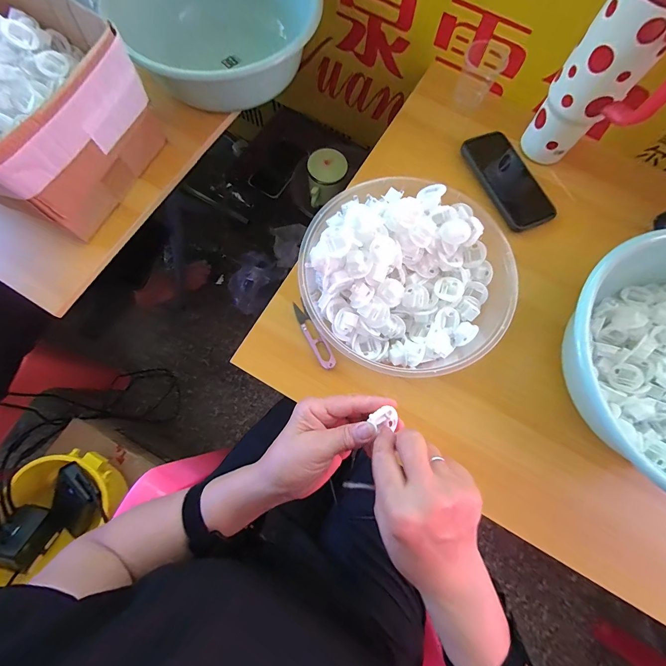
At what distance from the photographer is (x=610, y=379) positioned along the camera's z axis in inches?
16.37

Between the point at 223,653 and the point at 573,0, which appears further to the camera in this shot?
the point at 573,0

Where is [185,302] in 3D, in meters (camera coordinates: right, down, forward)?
(-0.418, -0.085, 0.948)

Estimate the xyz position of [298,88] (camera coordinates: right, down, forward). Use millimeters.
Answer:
(-75, -528, 721)

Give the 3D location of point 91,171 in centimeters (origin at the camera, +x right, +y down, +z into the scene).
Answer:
(-29.8, -19.9, 41.3)

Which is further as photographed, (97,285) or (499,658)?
(97,285)

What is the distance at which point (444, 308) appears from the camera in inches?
15.69

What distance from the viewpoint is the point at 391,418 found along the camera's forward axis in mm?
313

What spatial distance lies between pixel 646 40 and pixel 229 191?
0.83 m

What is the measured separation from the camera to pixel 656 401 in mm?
398

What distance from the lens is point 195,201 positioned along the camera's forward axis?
33.54 inches

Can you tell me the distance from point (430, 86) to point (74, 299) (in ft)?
2.11

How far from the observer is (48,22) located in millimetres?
426

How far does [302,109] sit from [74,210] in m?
0.54

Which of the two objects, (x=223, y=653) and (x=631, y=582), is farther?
(x=631, y=582)

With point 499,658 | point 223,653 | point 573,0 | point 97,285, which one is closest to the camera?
point 223,653

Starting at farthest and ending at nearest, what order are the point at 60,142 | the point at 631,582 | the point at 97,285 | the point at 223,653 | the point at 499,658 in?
the point at 97,285
the point at 631,582
the point at 60,142
the point at 499,658
the point at 223,653

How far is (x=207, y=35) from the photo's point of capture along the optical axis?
0.58 metres

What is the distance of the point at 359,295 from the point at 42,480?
622mm

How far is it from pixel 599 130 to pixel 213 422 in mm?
1015

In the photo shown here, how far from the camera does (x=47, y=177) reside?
0.37 meters

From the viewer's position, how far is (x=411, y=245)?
380 millimetres

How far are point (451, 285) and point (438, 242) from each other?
0.05m
